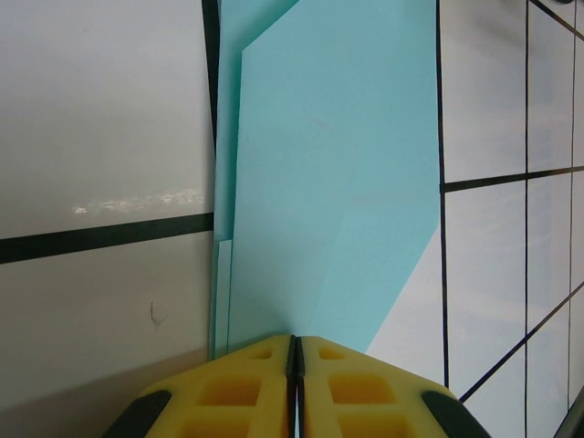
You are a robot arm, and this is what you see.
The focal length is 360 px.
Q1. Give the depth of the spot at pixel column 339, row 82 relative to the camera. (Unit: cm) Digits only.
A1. 10.5

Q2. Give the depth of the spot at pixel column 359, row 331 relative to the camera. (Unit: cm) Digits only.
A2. 11.7

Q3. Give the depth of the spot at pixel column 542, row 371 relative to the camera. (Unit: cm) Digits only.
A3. 24.7

